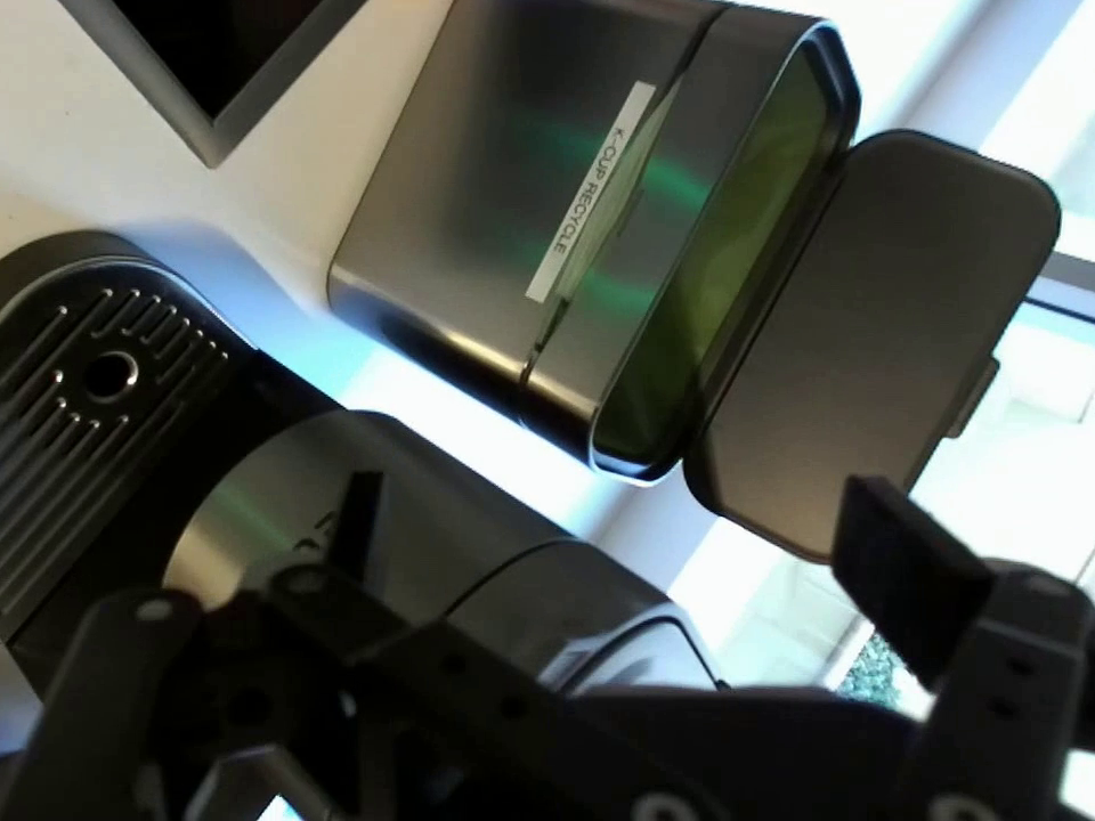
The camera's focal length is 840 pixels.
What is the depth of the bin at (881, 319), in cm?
46.0
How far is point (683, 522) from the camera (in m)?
1.002
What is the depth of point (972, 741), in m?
0.079
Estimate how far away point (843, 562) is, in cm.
15.8
